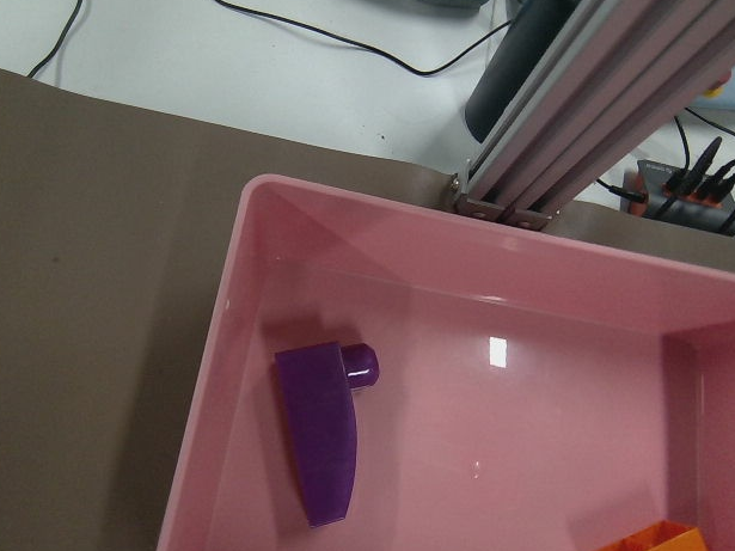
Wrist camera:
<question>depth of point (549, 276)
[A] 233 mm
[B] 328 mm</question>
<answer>B</answer>
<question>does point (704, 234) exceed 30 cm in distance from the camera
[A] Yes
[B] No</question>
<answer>A</answer>
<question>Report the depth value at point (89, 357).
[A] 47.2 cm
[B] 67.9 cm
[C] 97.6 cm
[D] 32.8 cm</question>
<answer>D</answer>
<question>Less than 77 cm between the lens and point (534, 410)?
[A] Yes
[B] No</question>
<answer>A</answer>
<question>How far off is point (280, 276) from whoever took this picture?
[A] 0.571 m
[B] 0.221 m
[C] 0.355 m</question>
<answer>C</answer>
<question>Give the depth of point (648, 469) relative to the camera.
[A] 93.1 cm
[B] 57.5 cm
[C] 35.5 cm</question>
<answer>C</answer>
